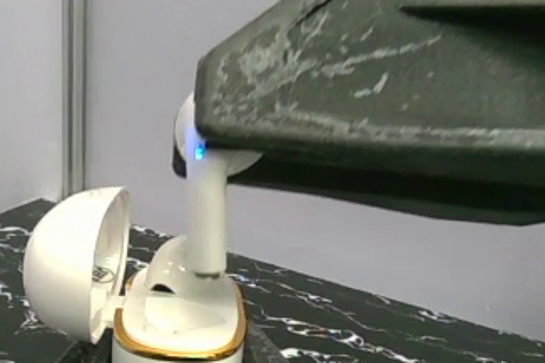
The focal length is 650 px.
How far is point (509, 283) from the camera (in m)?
0.762
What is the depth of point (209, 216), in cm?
10.1
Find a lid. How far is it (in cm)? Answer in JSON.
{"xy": [77, 246], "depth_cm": 11.6}
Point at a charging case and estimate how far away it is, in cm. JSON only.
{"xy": [178, 323], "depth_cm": 10.9}
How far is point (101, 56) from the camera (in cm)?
93.0
